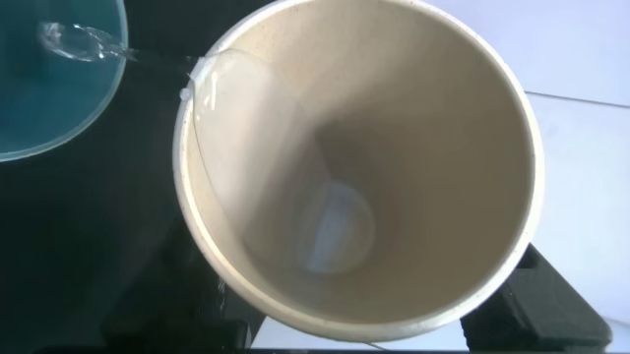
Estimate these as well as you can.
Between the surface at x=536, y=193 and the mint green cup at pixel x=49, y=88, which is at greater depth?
The mint green cup at pixel x=49, y=88
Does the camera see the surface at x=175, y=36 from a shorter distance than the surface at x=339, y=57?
No
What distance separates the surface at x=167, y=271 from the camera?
Approx. 2.9 inches
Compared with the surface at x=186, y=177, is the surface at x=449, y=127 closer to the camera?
No
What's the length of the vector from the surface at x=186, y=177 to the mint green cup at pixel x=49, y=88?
Approx. 3.4 inches
